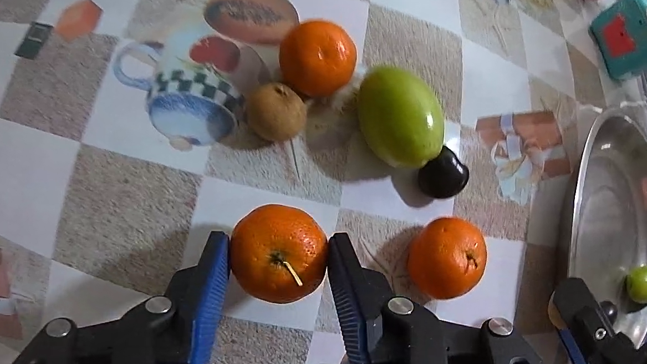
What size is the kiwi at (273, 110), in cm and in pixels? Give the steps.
Physical size ≈ 2.6 cm
Edges: (256, 88), (294, 136)
Size in the image = √((294 − 256)² + (136 − 88)²) = 61 px
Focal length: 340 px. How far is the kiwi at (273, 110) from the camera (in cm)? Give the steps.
Depth = focal length × physical size / size in the image = 340 × 2.6 / 61 = 14.5 cm
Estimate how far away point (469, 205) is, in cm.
16.5
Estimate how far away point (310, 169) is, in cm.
16.0
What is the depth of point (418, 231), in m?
0.159
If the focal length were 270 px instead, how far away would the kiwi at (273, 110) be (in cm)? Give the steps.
Depth = focal length × physical size / size in the image = 270 × 2.6 / 61 = 11.5 cm
